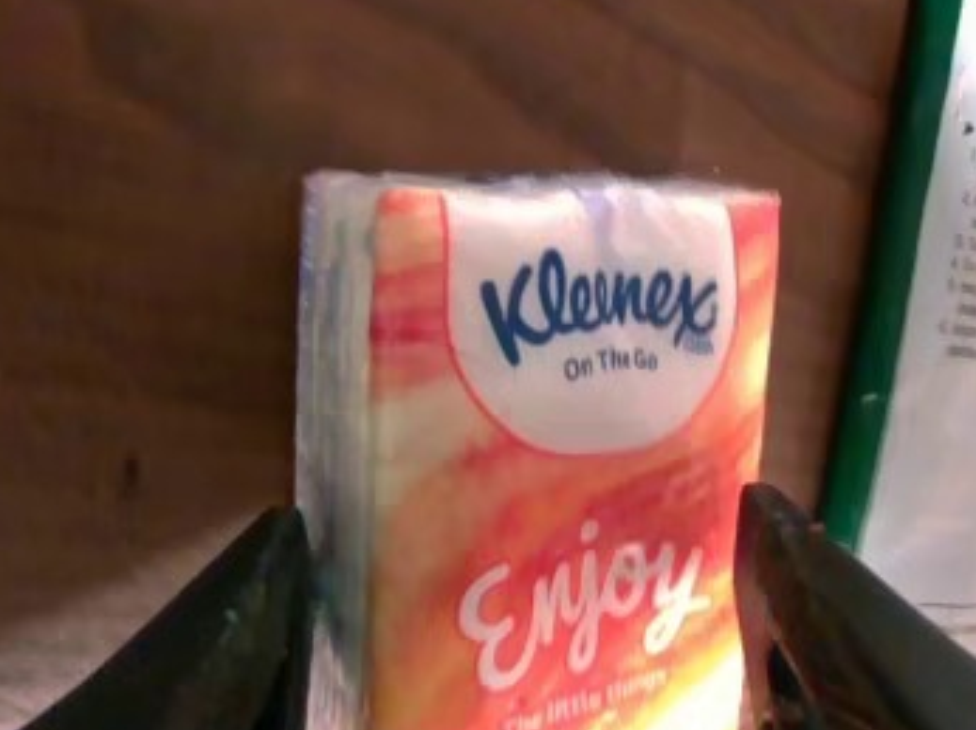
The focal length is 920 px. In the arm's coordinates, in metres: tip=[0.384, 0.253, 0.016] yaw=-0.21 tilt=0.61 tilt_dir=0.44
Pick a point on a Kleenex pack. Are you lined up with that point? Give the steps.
Kleenex pack: pixel (554, 359)
Going straight down, the gripper lands at: (500, 576)
Error right in the picture ≈ 0.001 m
Error up in the picture ≈ 0.025 m
Picture right, in the arm's axes = (cos(yaw), sin(yaw)) = (cos(-0.21), sin(-0.21)) = (0.978, -0.208)
Picture up, in the arm's axes = (-sin(yaw), cos(yaw)) = (0.208, 0.978)
Move = error right × picture right + error up × picture up = 0.001 × (0.978, -0.208) + 0.025 × (0.208, 0.978) = (0.006, 0.024) m
New position = tip + move = (0.384, 0.253) + (0.006, 0.024) = (0.390, 0.277) m
Length of the move = √(0.006² + 0.024²) = 0.025 m
Lined up (within 0.02 m)? 0.025 ≥ 0.02, so no
